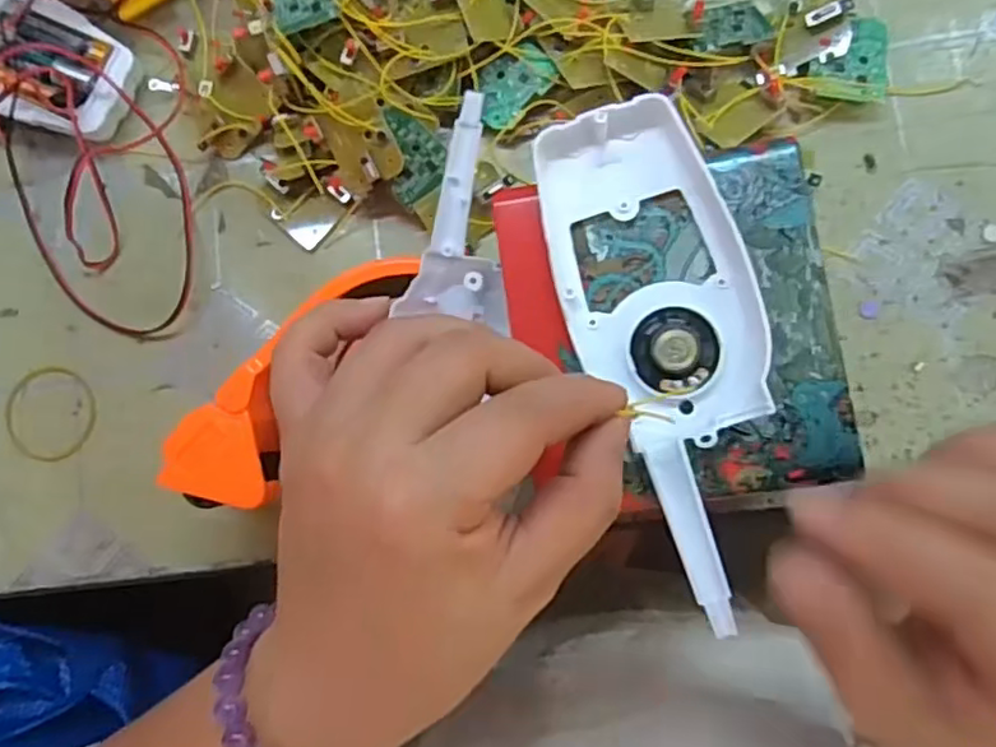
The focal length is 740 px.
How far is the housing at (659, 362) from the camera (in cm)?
23.8
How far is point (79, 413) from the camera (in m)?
0.376
